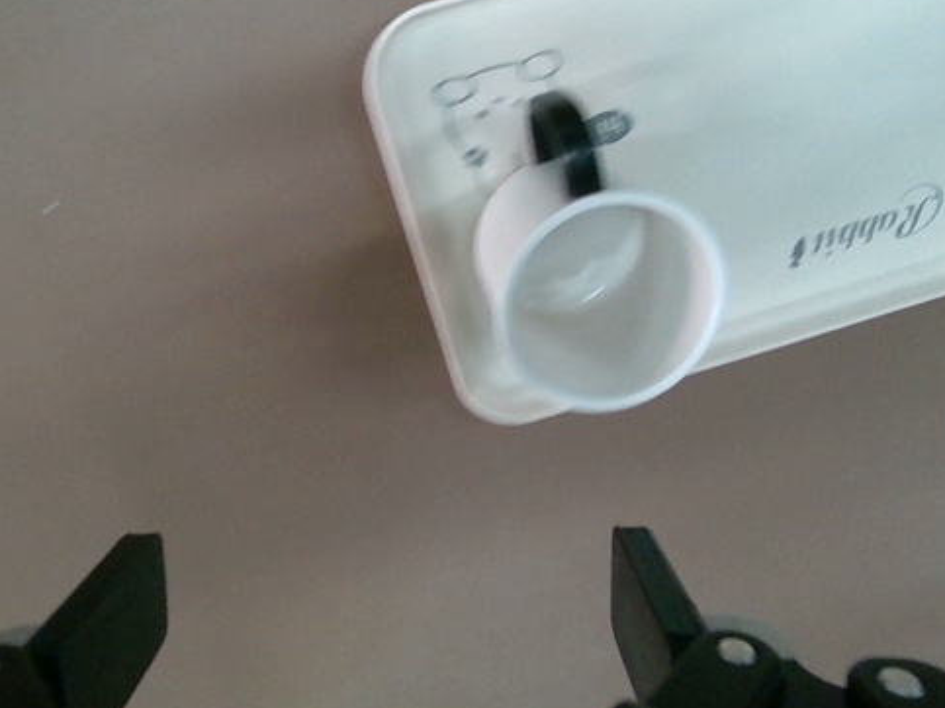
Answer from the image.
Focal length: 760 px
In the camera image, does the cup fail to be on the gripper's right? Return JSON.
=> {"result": "no"}
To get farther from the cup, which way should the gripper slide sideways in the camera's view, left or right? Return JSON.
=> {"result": "left"}
